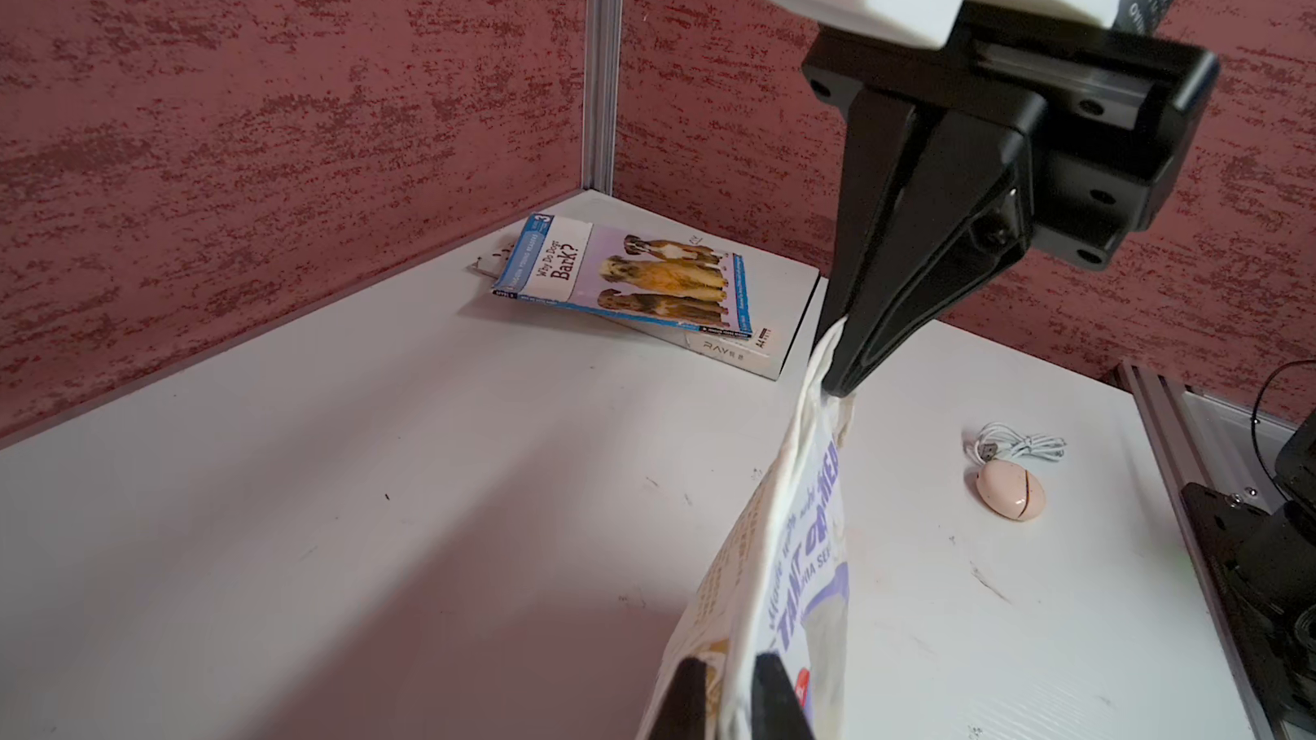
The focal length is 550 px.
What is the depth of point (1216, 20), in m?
0.501
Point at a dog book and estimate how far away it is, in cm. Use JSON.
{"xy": [585, 266], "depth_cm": 52.8}
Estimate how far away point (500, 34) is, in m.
0.575
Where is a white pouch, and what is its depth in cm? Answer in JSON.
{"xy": [770, 602], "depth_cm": 10.1}
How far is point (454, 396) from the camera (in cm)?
40.5
